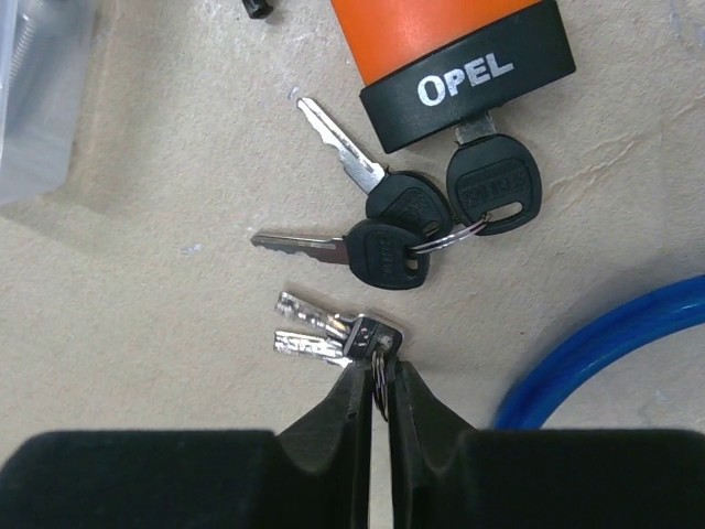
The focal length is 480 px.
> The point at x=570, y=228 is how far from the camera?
~13 centimetres.
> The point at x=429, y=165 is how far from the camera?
~13 centimetres.
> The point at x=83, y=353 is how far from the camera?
~18 centimetres.
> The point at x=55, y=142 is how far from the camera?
~14 centimetres.
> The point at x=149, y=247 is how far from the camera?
~16 centimetres.
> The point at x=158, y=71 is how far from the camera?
~14 centimetres.
